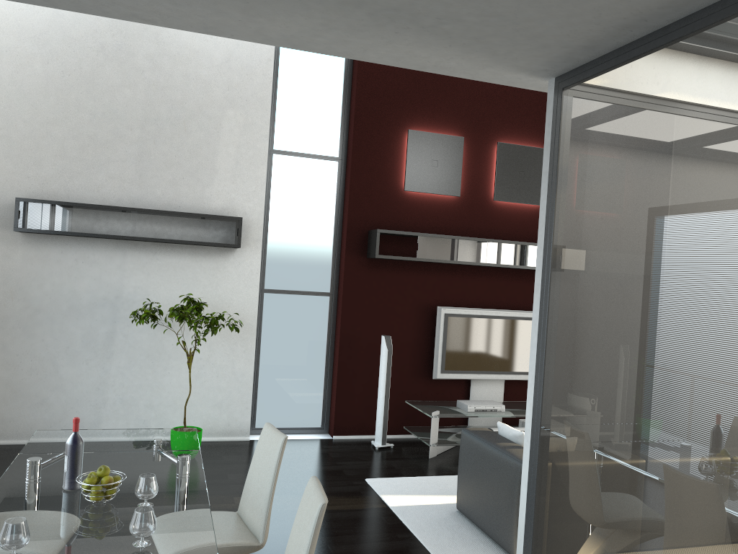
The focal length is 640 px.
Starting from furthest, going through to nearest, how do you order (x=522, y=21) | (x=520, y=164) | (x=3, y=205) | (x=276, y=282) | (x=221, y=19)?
(x=520, y=164) > (x=276, y=282) > (x=3, y=205) > (x=221, y=19) > (x=522, y=21)

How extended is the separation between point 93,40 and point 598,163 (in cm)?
541

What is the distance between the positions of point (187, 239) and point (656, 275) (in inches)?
191

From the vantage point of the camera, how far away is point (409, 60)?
2.63m

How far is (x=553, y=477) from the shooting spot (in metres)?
2.57

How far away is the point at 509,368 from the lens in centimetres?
734

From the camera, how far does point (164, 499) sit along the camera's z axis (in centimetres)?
289

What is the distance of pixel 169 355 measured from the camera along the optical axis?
21.0 ft

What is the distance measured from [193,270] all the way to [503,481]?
12.2 feet

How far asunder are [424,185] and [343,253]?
1.19 meters

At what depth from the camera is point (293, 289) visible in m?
6.98

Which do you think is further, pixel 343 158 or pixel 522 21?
pixel 343 158

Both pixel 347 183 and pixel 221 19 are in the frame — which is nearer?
pixel 221 19

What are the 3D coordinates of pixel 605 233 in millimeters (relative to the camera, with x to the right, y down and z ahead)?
(870, -161, 2355)

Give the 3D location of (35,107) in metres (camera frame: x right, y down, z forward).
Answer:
(-3.12, -1.59, 5.98)

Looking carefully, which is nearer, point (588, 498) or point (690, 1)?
point (690, 1)

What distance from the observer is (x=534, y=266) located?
7.28 metres

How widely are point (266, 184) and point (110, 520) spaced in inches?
184

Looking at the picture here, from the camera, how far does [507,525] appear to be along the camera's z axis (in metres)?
4.21

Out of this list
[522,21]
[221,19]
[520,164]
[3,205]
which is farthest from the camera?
[520,164]

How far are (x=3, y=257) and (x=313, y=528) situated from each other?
4927mm

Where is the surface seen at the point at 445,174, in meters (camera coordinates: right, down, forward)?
(0.86, -1.15, 7.19)

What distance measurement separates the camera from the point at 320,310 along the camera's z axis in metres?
7.07
